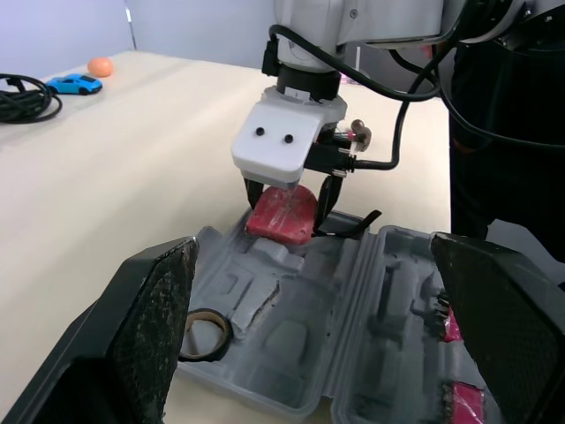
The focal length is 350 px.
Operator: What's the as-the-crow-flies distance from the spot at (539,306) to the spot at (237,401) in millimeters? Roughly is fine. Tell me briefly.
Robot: Around 194 millimeters, point to point.
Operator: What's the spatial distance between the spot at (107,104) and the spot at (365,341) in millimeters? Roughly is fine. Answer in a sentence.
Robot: It comes to 566 millimeters.
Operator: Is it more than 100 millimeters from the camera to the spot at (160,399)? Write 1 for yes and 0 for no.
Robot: 0
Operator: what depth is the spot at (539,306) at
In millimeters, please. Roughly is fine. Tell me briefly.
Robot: Approximately 61 millimeters.
